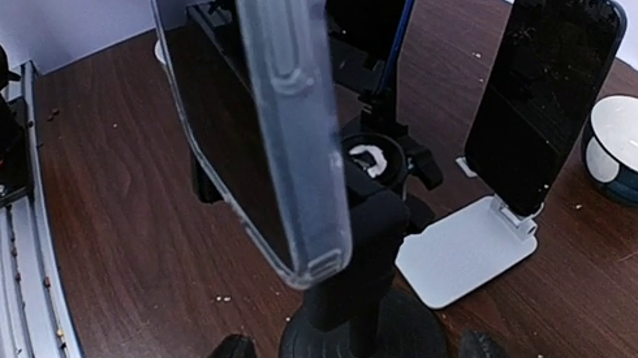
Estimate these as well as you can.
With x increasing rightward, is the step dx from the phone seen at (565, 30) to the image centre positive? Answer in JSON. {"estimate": "no"}
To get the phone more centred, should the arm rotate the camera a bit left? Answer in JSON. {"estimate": "no"}
